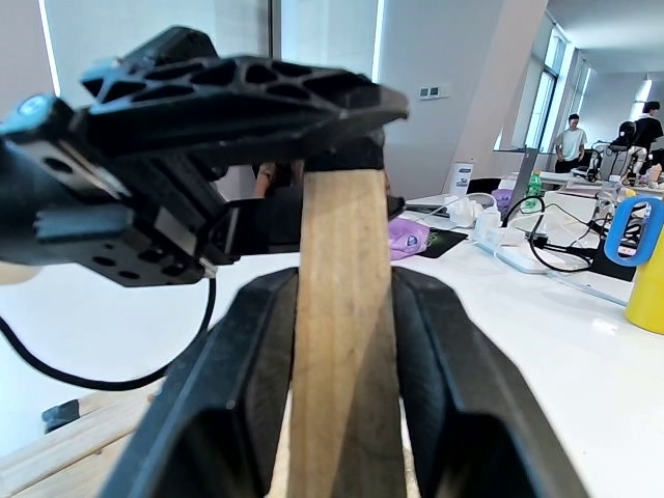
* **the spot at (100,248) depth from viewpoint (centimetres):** 10.8
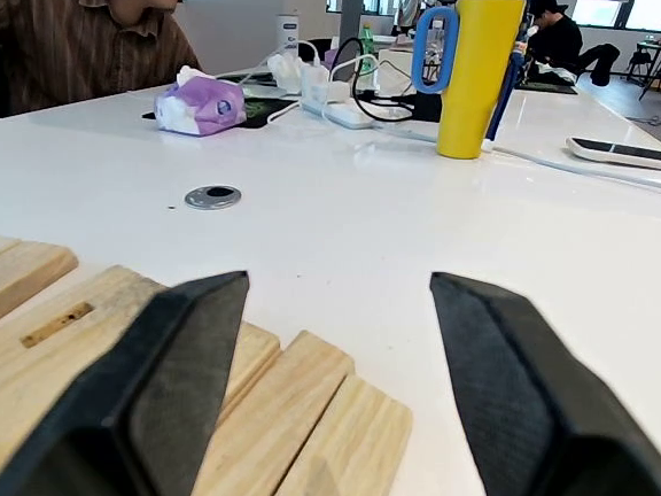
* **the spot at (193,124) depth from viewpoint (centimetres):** 59.2
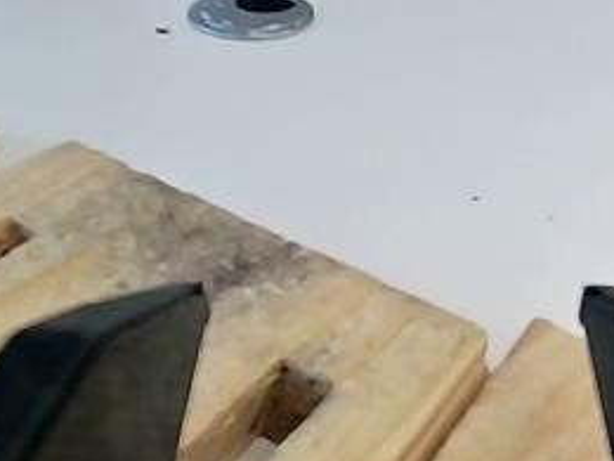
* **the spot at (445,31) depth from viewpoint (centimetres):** 34.4
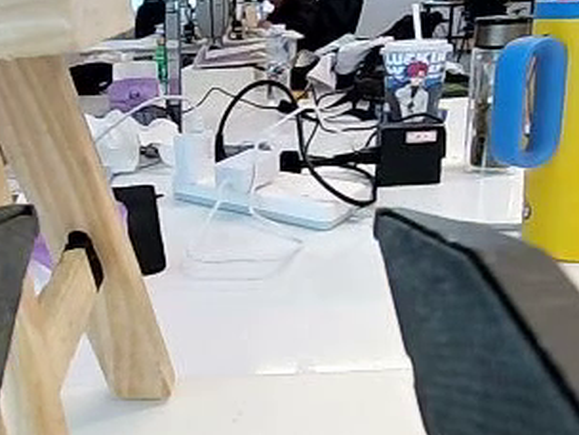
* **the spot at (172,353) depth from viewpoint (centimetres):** 39.0
